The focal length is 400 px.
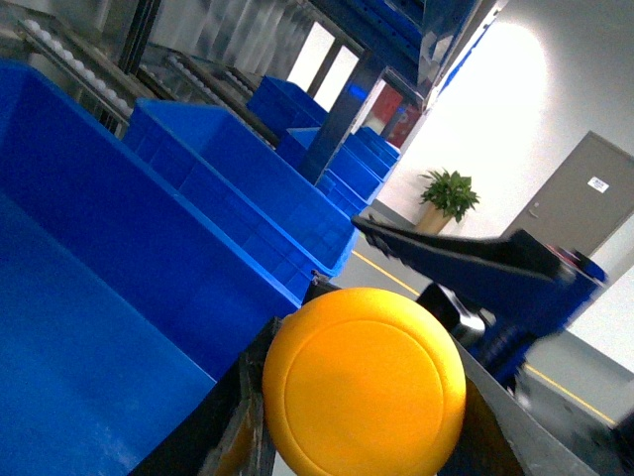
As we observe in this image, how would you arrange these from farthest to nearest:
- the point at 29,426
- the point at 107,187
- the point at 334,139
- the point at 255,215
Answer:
the point at 334,139, the point at 255,215, the point at 107,187, the point at 29,426

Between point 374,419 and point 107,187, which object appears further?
point 107,187

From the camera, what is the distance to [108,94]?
0.95 metres

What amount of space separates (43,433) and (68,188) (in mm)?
263

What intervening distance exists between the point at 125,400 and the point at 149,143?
0.36 meters

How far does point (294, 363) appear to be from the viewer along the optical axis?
0.07 m

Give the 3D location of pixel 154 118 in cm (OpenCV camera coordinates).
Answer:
(-24.3, -18.8, 58.9)

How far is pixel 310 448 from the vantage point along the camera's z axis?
0.07m

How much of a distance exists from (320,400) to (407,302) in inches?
0.95

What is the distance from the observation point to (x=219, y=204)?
58.9 centimetres

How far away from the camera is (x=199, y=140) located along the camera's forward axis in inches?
32.86

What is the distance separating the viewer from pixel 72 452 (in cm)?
35.7

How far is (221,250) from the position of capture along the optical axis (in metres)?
0.45

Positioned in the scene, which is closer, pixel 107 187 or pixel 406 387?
pixel 406 387

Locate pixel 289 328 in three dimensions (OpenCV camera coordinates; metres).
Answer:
(-0.005, 0.016, 0.074)

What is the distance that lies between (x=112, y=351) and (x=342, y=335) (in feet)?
1.50

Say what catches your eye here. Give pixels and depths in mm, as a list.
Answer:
- yellow button (366,381): 71 mm
- open blue bin (89,328): 451 mm

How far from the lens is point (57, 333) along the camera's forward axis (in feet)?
1.40
